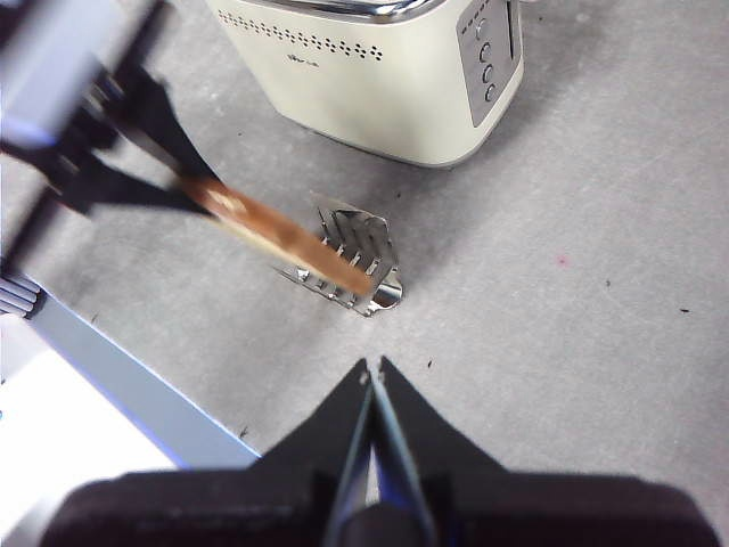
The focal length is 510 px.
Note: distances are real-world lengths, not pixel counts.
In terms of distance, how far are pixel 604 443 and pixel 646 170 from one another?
8.67 inches

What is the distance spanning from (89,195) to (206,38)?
1.539 feet

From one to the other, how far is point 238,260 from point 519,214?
0.265m

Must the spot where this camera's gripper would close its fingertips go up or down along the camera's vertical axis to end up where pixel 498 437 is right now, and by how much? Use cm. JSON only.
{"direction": "down", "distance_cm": 8.7}

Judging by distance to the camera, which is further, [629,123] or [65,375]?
[65,375]

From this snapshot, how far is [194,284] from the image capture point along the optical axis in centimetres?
50.1

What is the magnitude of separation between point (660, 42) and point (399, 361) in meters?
0.372

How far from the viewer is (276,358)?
44.1cm

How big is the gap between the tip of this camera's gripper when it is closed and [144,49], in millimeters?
246

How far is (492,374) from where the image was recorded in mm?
383

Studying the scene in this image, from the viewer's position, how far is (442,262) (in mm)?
435

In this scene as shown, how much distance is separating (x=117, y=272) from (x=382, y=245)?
0.289 meters

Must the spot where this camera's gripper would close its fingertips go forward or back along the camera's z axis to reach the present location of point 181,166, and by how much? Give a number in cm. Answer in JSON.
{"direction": "forward", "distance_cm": 17.7}

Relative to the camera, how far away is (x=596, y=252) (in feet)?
1.314

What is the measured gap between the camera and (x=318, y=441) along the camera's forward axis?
8.7 centimetres

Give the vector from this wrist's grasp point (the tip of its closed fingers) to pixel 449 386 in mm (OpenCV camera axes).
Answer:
(56, 58, 266)

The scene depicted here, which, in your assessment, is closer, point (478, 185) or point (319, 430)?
point (319, 430)

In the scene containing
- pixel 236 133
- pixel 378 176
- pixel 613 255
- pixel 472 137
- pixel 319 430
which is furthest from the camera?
pixel 236 133

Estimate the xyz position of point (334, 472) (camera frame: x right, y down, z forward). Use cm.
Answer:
(-0.6, 3.0, 7.7)

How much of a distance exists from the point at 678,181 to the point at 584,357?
0.163 metres

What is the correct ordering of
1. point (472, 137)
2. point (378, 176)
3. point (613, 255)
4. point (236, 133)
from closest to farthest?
point (613, 255), point (472, 137), point (378, 176), point (236, 133)

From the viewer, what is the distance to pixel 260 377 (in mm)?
438

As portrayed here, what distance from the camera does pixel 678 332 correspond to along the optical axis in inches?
14.16

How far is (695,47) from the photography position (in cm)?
45.4

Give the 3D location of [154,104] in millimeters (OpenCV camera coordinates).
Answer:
(-121, -93, 286)

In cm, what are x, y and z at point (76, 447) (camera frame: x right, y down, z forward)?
(-26.6, 15.7, 46.2)
